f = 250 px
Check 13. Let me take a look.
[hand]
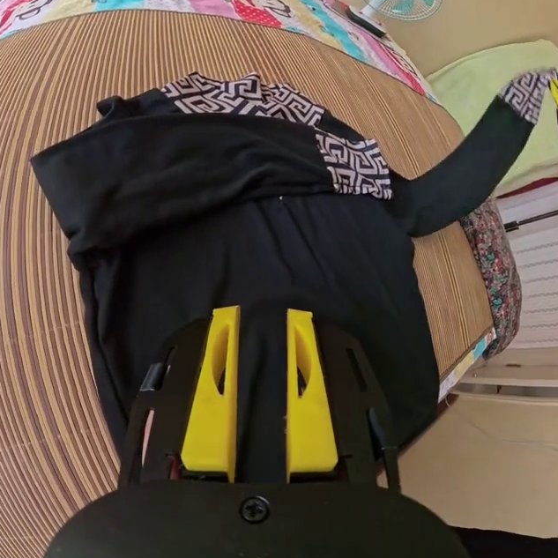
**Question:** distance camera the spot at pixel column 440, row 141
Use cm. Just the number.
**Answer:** 62

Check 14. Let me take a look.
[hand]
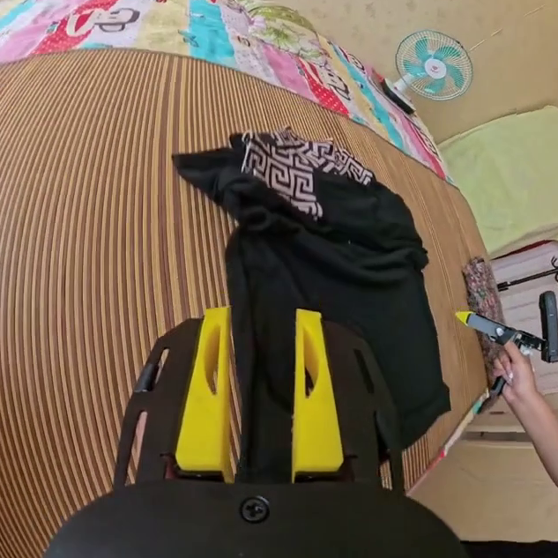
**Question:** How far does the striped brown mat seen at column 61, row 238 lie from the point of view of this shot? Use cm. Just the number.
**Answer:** 18

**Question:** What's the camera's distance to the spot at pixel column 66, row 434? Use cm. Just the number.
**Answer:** 13

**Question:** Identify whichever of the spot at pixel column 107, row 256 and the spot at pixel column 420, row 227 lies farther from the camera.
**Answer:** spot at pixel column 420, row 227

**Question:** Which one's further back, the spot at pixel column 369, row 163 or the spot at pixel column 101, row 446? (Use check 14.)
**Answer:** spot at pixel column 369, row 163

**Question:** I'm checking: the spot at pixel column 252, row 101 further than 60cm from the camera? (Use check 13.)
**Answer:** No

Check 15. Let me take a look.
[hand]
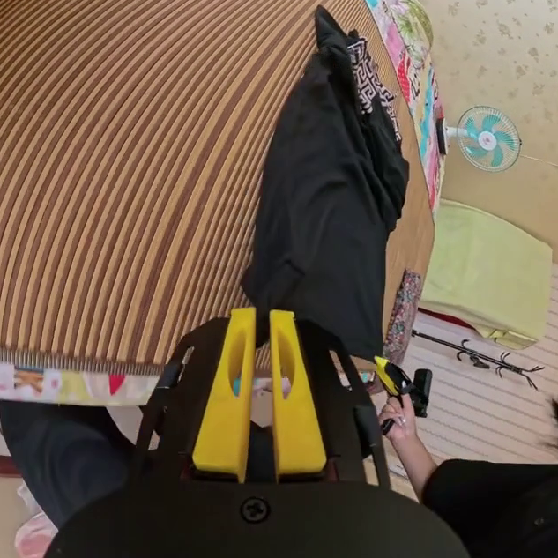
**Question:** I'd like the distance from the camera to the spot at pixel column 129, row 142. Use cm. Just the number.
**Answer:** 15

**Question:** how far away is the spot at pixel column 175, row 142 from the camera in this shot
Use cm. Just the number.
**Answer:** 18

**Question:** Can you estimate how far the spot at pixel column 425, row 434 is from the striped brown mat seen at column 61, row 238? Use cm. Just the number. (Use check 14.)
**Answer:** 61

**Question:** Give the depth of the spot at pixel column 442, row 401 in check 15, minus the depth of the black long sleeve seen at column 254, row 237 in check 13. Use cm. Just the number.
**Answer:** 169

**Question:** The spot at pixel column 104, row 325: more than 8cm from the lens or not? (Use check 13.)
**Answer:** Yes

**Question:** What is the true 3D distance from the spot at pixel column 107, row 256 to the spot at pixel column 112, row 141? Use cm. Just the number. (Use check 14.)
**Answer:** 15

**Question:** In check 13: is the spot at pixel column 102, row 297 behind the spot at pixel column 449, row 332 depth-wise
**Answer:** No

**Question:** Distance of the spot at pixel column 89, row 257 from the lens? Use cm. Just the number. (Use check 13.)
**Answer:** 17

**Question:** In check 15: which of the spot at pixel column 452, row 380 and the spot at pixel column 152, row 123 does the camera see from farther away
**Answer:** spot at pixel column 452, row 380

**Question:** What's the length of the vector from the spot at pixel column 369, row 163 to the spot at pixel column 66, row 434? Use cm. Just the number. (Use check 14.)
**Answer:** 68

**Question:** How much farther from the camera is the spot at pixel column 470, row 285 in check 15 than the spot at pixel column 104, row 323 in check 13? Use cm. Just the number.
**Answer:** 159

